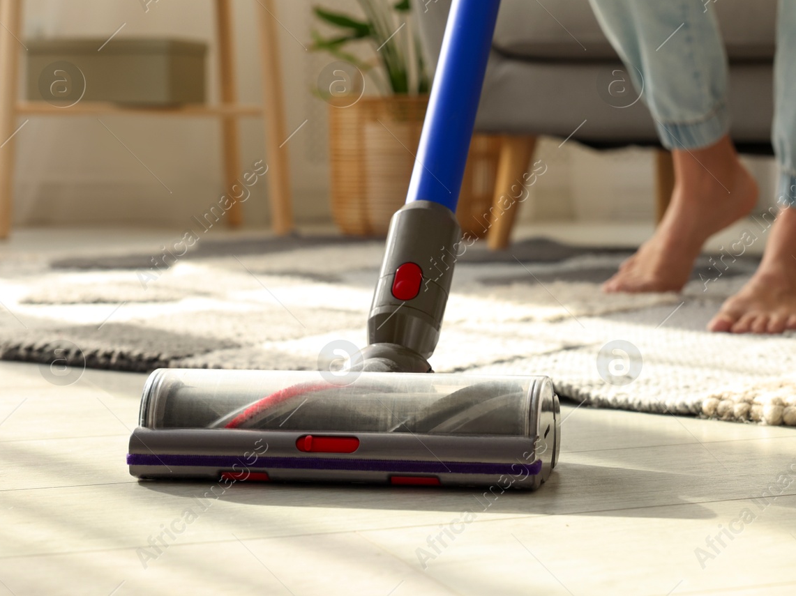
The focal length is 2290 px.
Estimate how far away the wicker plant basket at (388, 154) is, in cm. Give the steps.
Edges: (329, 166), (497, 166)
Actual size ≈ 33.9 cm
Size in the image = 497 - 329 = 168 px
Distance = focal length · actual size / size in the image = 2290 · 33.9 / 168 = 462.1 cm
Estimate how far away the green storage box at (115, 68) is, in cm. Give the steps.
Edges: (27, 72), (205, 72)
Actual size ≈ 36.0 cm
Size in the image = 205 - 27 = 178 px
Distance = focal length · actual size / size in the image = 2290 · 36.0 / 178 = 463.1 cm
